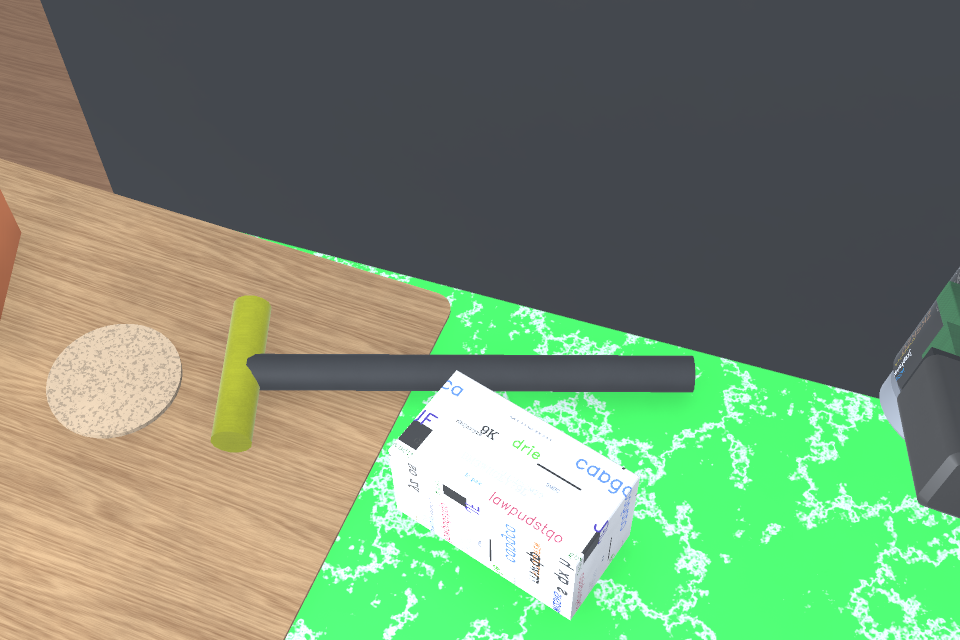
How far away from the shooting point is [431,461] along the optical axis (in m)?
0.723

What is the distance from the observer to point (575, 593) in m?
0.717

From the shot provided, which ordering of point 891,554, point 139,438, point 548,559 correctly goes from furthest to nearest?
point 139,438
point 891,554
point 548,559

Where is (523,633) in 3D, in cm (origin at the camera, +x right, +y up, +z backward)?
(2.6, -18.8, -73.9)

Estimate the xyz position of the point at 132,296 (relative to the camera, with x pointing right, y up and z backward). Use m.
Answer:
(-0.251, 0.017, -0.892)

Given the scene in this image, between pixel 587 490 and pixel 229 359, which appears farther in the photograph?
pixel 229 359

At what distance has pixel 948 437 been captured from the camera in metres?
0.442

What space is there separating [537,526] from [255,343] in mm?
252

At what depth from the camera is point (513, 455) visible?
724 millimetres

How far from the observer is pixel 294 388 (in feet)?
2.719

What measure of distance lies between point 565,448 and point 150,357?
0.311 metres

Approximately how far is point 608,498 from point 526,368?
0.457 ft

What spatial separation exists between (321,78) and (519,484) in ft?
2.267

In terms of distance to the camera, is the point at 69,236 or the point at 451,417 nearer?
the point at 451,417

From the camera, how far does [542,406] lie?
2.736 ft

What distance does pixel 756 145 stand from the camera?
1155 millimetres

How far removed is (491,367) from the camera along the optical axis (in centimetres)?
82.0
